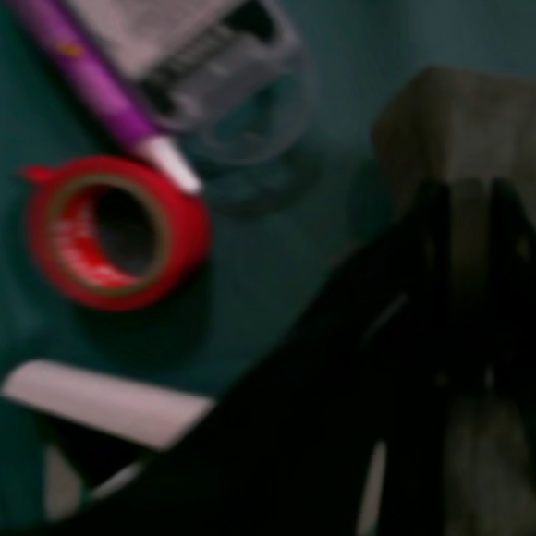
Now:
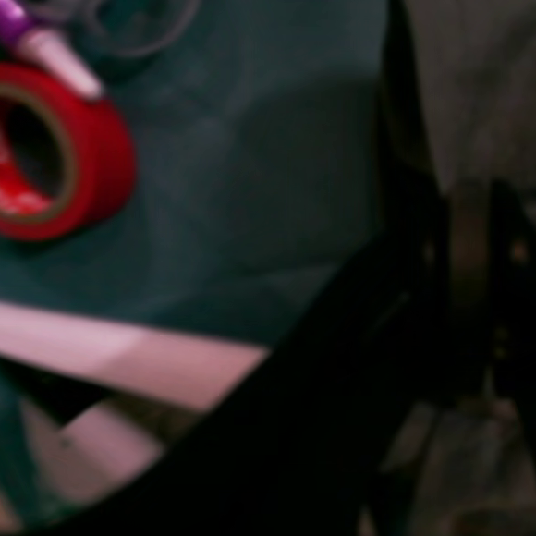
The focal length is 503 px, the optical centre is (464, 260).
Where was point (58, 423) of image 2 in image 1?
[89, 484]
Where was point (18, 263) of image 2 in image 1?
[74, 326]
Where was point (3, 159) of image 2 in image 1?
[87, 234]
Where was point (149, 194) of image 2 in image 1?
[217, 273]
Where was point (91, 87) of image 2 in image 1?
[194, 185]
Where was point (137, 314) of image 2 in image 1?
[184, 379]
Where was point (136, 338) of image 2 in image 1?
[184, 403]
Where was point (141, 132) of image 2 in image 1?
[221, 221]
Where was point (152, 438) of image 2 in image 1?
hidden
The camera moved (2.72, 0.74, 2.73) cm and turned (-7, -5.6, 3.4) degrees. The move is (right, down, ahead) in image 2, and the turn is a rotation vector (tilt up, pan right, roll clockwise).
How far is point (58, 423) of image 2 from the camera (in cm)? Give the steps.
In image 1: (89, 484)
Lens distortion: small
Without the rotation = (89, 484) rotated by (7, 5.6, -3.4) degrees = (185, 421)
Disparity in x = 185 - 58 = 127 px
Pixels from centre = 185 - 464 = -279 px
Depth = (focal length · move right - pixels from centre · move ahead) / disparity = (503 · 2.72 - (-279) · 2.73) / 127 = (1368.16 - (-761.67)) / 127 = 2129.83 / 127 = 16.8 cm
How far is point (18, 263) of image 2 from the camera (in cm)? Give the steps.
In image 1: (74, 326)
Lens distortion: too large to triangulate
Depth by eye ≈ 16.2 cm
